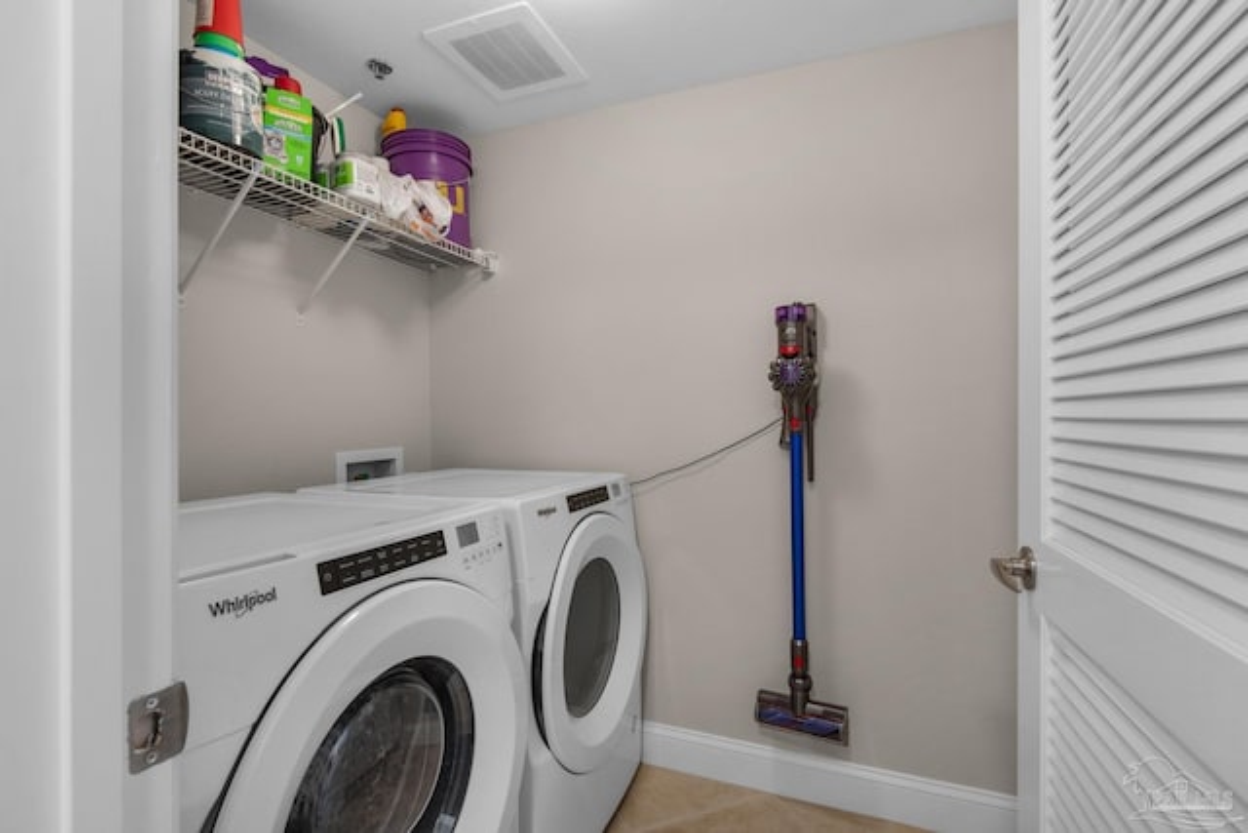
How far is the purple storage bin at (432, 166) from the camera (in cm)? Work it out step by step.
Edges: (382, 137), (471, 245)
True span: about 45.0 cm
Apparent span = sqrt((471 - 382)^2 + (245 - 137)^2) = 140 px
Focal length: about 570 px
Depth = focal length * true span / apparent span = 570 * 45.0 / 140 = 183.2 cm
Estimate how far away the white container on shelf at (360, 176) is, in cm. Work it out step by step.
Edges: (332, 173), (388, 173)
True span: about 14.2 cm
Apparent span = 388 - 332 = 56 px
Depth = focal length * true span / apparent span = 570 * 14.2 / 56 = 144.5 cm
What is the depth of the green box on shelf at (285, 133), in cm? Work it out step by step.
Edges: (288, 91), (288, 173)
True span: about 19.2 cm
Apparent span = 173 - 91 = 82 px
Depth = focal length * true span / apparent span = 570 * 19.2 / 82 = 133.5 cm
